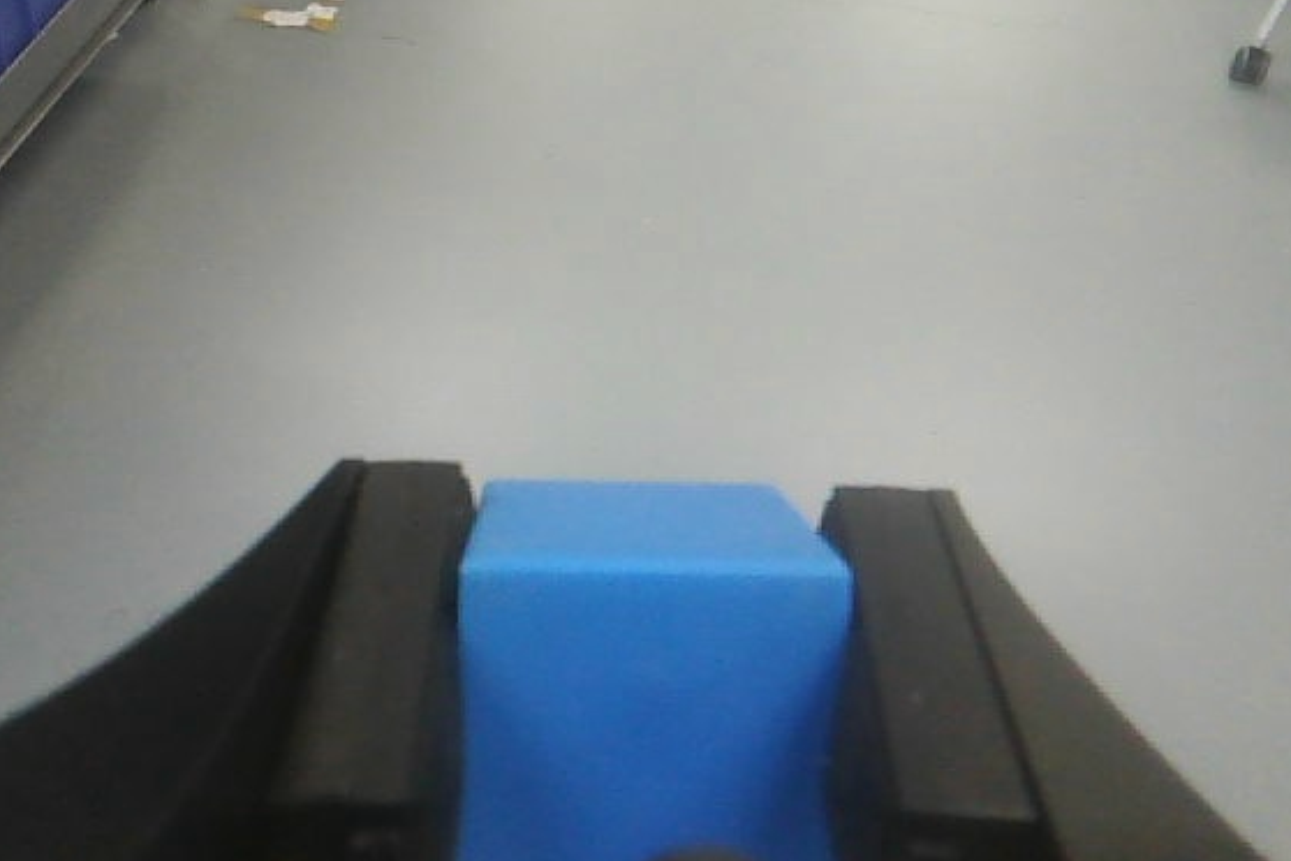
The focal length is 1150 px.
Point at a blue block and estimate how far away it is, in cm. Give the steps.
Position in the image: (653, 630)
Endpoints: (651, 858), (657, 485)
Size in the image = √((657 − 651)² + (858 − 485)²) = 373 px
Physical size ≈ 3.6 cm
Distance = focal length × physical size / size in the image = 1150 × 3.6 / 373 = 11.1 cm
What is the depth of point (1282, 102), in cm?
169.2
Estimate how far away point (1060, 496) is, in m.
1.226
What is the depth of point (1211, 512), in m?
1.219
